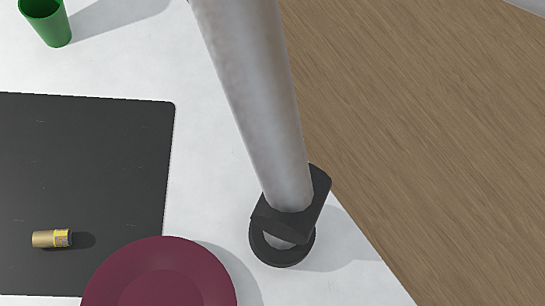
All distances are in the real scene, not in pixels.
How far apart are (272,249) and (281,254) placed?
16 millimetres

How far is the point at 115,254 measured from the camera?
877 millimetres

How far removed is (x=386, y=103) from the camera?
1.830 meters

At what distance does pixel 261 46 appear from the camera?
0.413m

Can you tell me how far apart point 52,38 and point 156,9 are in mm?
188

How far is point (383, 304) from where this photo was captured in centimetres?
89.2

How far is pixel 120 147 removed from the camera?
3.150 feet

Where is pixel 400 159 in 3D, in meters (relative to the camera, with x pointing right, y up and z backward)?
(0.390, -0.020, -1.762)

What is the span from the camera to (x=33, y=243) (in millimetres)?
872

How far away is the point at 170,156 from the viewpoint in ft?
3.153

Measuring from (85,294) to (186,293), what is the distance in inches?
5.67

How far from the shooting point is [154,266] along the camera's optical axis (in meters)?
0.887

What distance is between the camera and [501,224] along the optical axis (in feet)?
5.593

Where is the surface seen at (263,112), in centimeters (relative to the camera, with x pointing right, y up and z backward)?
(-0.8, 3.4, -48.7)

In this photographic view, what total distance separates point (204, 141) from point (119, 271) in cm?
24.5

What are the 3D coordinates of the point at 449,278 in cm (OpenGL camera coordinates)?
(50.3, -35.7, -163.6)
